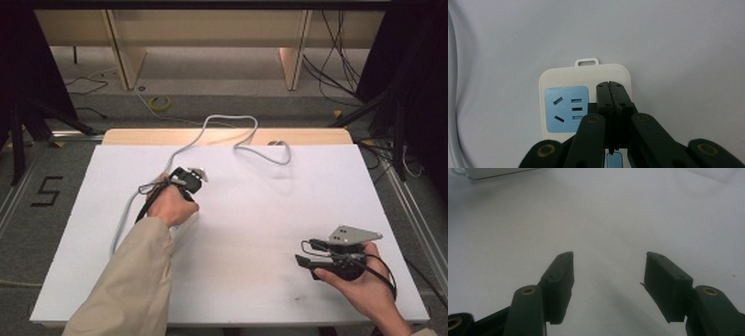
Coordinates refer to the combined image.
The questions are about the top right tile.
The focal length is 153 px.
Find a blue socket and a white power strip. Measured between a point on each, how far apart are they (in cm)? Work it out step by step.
Blue socket: at (566, 108), depth ≈ 11.5 cm
White power strip: at (584, 99), depth ≈ 11.3 cm
Gap in the image plane ≈ 1.6 cm
Depth gap = 11.5 - 11.3 = 0.2 cm
Total distance = √(gap in the image plane² + depth gap²) = √(1.6² + 0.2²) = 1.6 cm
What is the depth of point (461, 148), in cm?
15.9
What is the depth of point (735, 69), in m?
0.128
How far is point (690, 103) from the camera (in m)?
0.133
